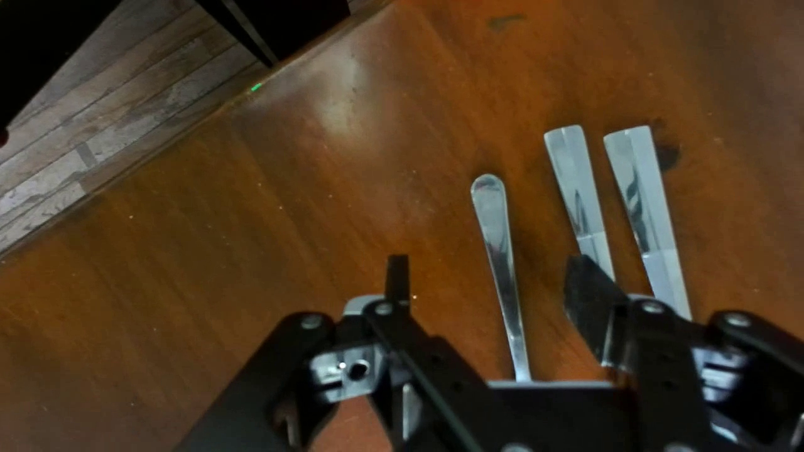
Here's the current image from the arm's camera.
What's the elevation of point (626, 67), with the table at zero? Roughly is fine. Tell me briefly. It's 0 cm up.
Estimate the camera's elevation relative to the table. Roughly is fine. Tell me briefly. The camera is at 19 cm.
